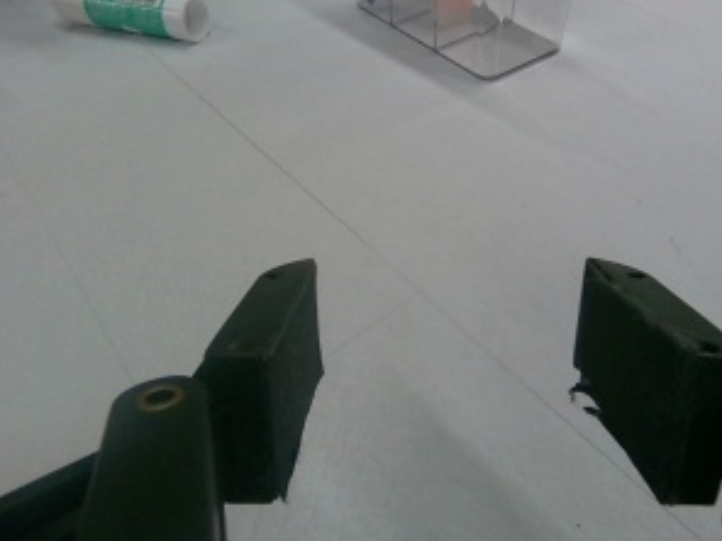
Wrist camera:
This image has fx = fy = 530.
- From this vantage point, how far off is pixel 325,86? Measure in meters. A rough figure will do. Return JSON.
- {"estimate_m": 0.28}
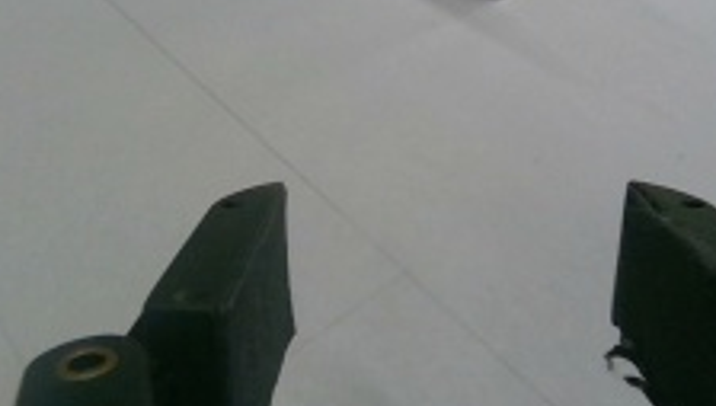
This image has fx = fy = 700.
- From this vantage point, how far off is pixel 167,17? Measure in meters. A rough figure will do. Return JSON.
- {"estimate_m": 0.28}
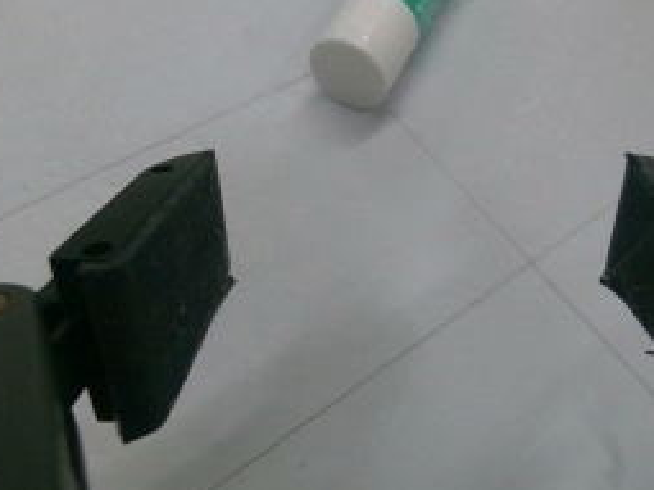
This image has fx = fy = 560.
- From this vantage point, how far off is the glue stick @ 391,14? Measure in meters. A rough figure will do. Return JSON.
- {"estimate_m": 0.16}
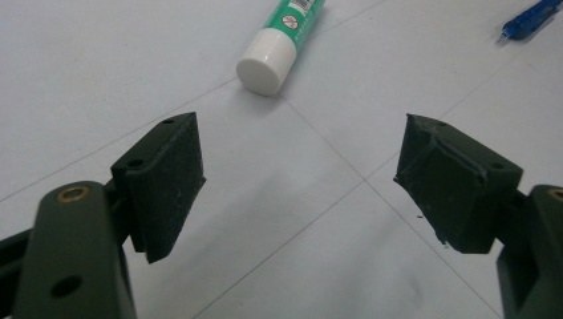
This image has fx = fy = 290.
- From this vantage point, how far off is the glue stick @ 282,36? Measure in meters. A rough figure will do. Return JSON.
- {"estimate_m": 0.15}
